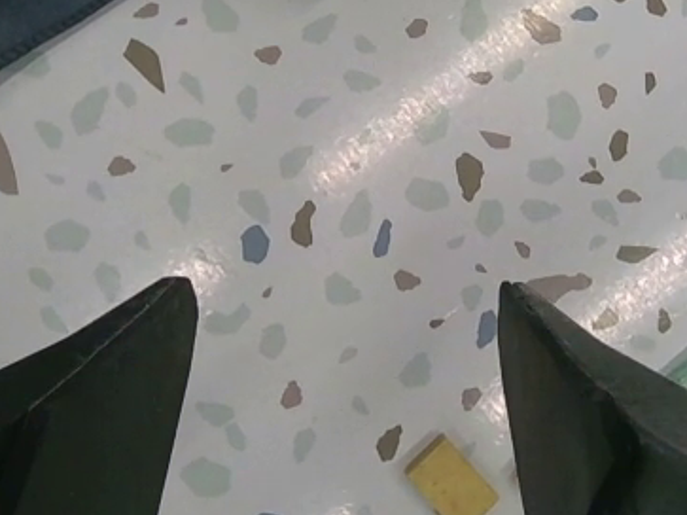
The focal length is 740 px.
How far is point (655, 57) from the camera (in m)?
0.331
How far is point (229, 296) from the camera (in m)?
0.308
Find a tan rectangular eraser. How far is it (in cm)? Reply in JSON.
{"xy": [441, 474], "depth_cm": 29.1}
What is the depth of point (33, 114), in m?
0.312
